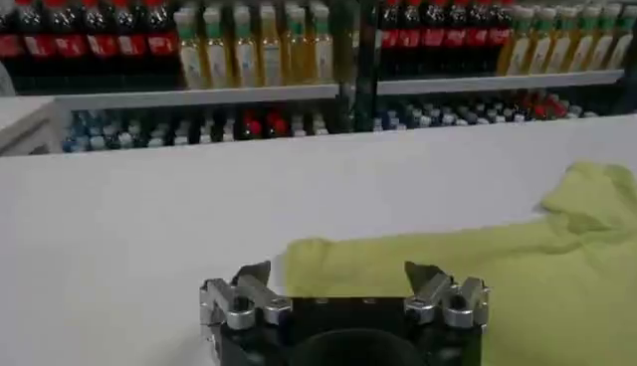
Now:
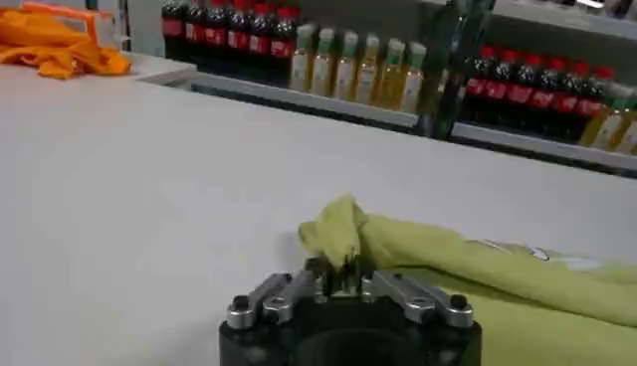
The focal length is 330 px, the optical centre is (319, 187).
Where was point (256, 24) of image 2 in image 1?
[120, 20]
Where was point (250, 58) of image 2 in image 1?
[127, 63]
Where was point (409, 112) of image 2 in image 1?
[328, 83]
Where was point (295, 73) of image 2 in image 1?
[188, 68]
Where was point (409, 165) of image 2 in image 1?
[350, 191]
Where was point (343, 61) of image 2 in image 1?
[241, 42]
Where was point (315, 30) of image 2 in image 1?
[196, 12]
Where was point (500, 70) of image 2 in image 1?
[409, 15]
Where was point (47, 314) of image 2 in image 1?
out of view
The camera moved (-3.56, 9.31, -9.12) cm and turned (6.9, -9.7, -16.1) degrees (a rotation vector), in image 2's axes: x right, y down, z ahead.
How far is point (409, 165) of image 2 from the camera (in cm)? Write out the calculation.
Match in image 1: (350, 191)
Lens distortion: small
With the camera's turn undone = (350, 191) rotated by (-6.9, 9.7, 16.1) degrees = (400, 248)
Parallax in y = 248 - 165 = 83 px
Pixels from centre = 248 - 187 = 61 px
Depth = (focal length × move down - pixels from centre × move ahead) / parallax = (330 × 9.31 - 61 × (-9.12)) / 83 = (3072.3 - (-556.32)) / 83 = 3628.62 / 83 = 43.7 cm
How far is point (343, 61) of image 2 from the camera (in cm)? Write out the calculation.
Match in image 1: (241, 42)
Lens distortion: small
With the camera's turn undone = (241, 42) rotated by (-6.9, 9.7, 16.1) degrees = (335, 81)
Parallax in y = 81 - 61 = 20 px
Pixels from centre = 81 - 187 = -106 px
Depth = (focal length × move down - pixels from centre × move ahead) / parallax = (330 × 9.31 - (-106) × (-9.12)) / 20 = (3072.3 - 966.72) / 20 = 2105.58 / 20 = 105.3 cm
